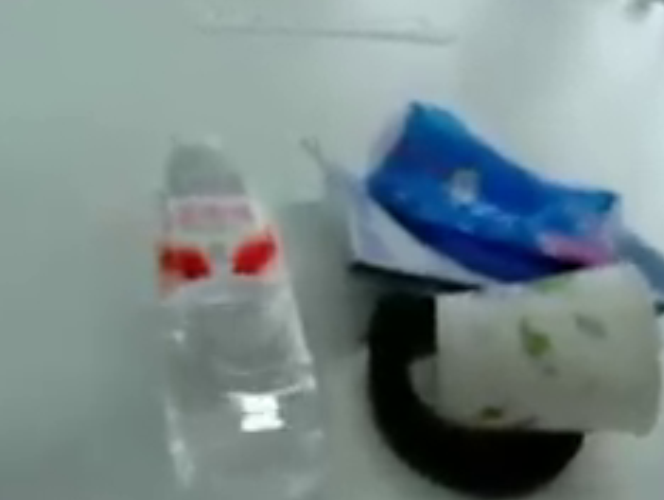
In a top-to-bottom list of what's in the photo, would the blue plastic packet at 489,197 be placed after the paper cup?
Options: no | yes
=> no
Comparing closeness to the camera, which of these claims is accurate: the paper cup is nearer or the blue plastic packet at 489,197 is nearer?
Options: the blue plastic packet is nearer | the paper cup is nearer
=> the paper cup is nearer
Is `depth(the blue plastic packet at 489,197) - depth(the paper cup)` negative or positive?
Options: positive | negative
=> positive
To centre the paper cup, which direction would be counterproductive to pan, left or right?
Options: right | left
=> left
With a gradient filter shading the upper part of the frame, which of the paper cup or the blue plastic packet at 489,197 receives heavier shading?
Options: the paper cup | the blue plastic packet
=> the blue plastic packet
